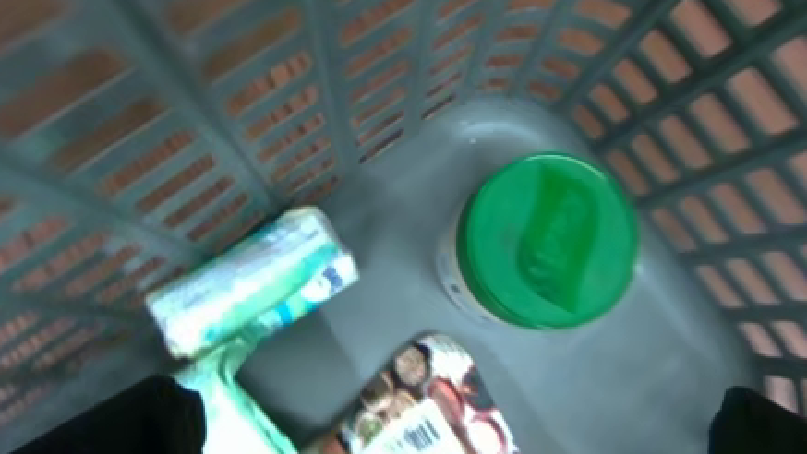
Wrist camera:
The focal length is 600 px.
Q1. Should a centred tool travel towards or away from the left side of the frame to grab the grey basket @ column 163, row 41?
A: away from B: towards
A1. B

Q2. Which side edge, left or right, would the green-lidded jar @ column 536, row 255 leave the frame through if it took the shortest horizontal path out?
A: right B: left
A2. A

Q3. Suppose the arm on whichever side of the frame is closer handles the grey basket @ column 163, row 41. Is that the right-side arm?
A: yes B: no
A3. B

